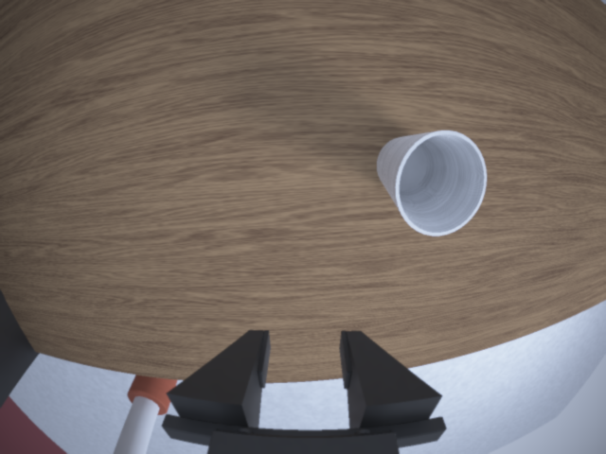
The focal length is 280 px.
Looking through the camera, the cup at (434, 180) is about 28 cm away.
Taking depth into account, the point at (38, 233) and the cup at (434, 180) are 56 cm apart.
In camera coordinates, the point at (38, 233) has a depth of 30 cm.
